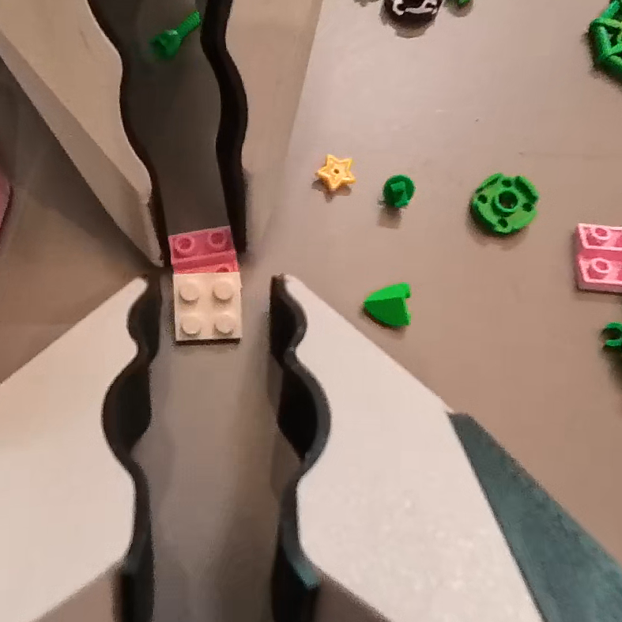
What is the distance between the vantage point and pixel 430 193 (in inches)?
6.90

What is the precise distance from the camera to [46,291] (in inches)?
6.02

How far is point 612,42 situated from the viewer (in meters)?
0.194

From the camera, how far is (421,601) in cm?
6.8

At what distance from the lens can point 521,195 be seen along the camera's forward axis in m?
0.176

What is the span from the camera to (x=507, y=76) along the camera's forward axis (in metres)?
0.189
